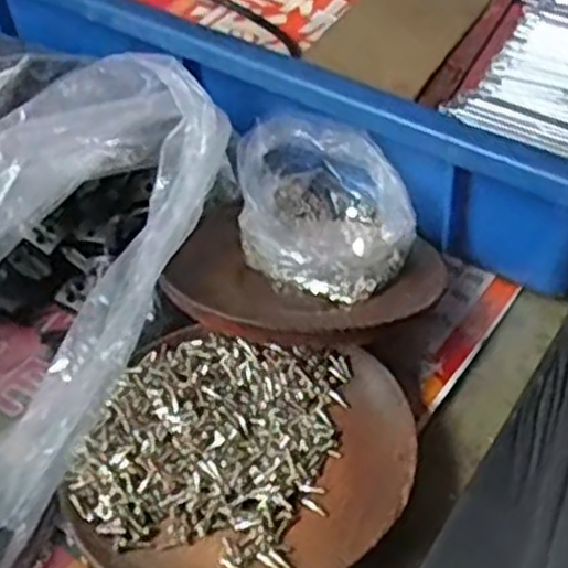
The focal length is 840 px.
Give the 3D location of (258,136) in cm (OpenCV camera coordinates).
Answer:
(-1.1, -6.4, 36.6)

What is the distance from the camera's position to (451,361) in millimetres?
331

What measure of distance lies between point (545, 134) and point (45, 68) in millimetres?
246

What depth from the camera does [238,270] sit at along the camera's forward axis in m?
0.353

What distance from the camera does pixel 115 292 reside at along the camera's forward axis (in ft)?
1.034

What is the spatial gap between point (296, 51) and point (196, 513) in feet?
1.040

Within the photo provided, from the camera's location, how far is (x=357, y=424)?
0.981 feet

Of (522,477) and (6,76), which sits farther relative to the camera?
(6,76)

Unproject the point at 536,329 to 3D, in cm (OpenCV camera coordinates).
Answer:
(10.5, 1.9, 34.3)

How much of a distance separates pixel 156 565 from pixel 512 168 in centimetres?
18.1

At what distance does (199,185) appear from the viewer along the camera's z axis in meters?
0.355

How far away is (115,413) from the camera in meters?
0.298

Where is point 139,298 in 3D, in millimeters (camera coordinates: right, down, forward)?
(-52, 5, 314)

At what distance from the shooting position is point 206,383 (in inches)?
12.23

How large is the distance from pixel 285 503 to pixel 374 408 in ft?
0.152

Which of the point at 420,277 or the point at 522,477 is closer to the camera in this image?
the point at 522,477

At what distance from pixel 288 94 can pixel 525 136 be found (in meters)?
0.118

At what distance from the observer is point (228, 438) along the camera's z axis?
11.54 inches

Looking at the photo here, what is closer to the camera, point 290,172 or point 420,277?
point 420,277

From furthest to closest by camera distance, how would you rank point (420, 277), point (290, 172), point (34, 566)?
1. point (290, 172)
2. point (420, 277)
3. point (34, 566)

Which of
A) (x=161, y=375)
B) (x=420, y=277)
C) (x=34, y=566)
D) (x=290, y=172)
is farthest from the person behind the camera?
(x=290, y=172)

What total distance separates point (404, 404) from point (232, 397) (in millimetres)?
62

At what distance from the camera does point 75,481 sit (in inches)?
11.14
